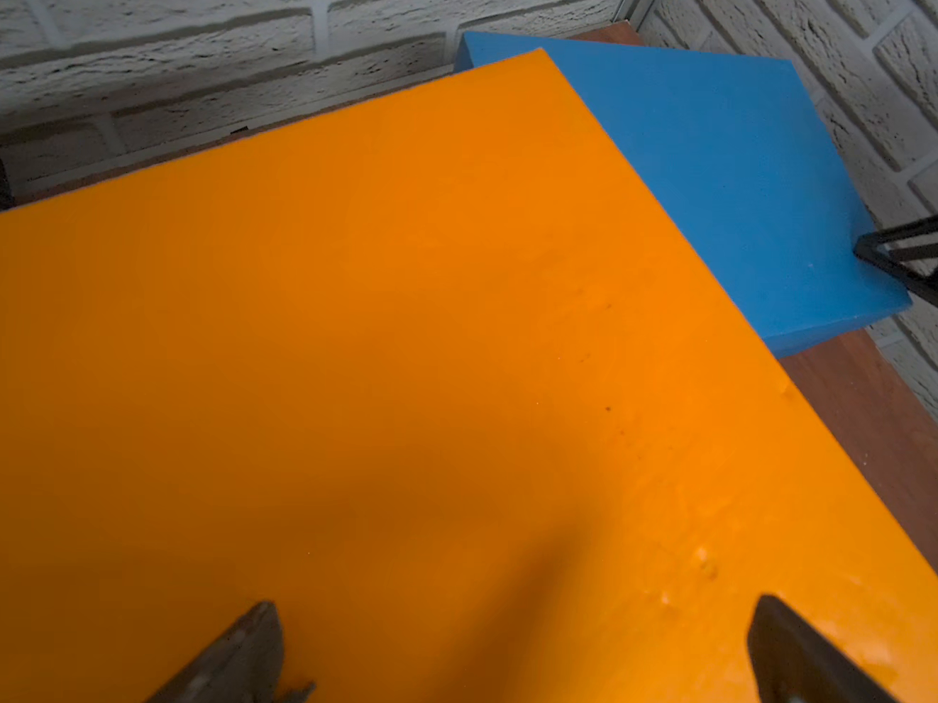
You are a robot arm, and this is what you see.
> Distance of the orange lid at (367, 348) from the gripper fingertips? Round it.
around 7 cm
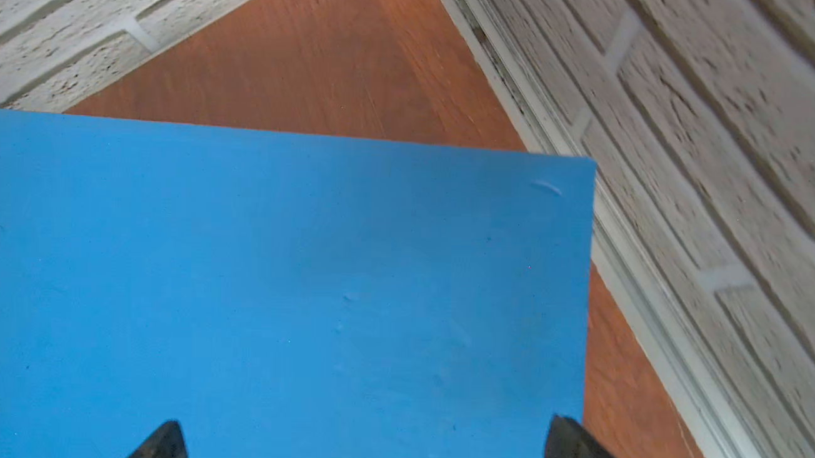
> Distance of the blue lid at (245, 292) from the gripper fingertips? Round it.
around 10 cm
